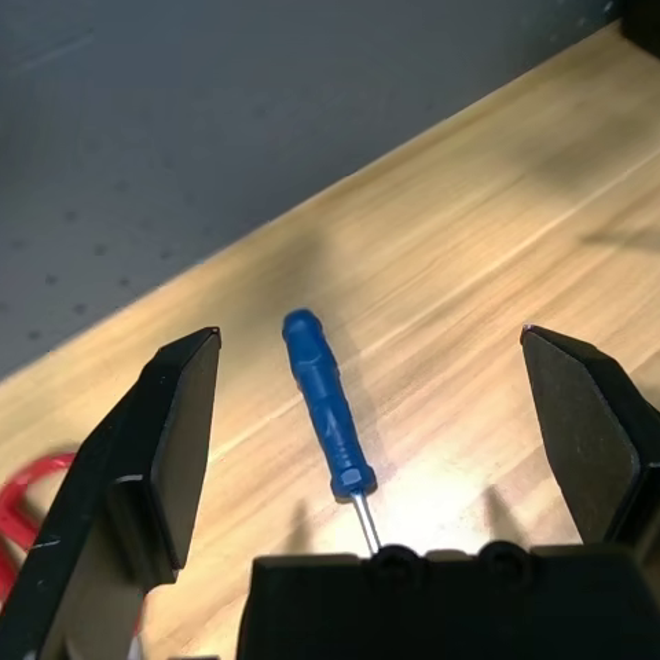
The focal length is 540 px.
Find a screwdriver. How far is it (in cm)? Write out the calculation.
Pixel: (326, 422)
Endpoints: (318, 436), (353, 424)
Size in pixels = √((353 - 318)² + (436 - 424)²) = 37 px
Actual size ≈ 1.6 cm
Distance from the camera = focal length × actual size / size in pixels = 540 × 1.6 / 37 = 23.4 cm
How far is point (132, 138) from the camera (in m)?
0.210
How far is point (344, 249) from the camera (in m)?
0.289
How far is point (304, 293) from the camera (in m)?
0.276
